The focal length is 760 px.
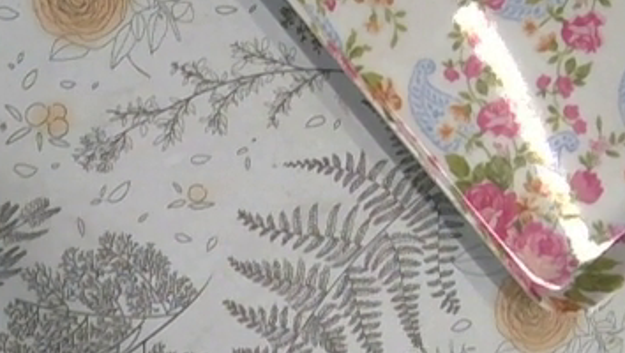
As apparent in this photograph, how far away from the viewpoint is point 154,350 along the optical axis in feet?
0.99

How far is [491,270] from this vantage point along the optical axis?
349mm

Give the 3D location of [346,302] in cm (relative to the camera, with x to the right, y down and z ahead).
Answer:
(1.4, 5.4, 32.7)

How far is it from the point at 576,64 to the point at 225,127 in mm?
157

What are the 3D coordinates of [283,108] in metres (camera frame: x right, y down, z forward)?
(-0.014, -0.028, 0.327)

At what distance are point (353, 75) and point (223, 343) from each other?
0.12 m

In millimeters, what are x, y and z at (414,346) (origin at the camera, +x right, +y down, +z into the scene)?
(43, 74, 335)

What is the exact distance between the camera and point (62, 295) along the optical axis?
29.2 cm

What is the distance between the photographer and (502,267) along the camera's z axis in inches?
13.81

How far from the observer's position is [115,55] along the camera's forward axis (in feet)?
1.01

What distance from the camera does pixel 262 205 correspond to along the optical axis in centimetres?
32.0

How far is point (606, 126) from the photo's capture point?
0.37 metres

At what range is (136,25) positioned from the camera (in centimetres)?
31.1

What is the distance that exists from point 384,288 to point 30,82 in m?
0.17

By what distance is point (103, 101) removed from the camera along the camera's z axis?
30.4cm
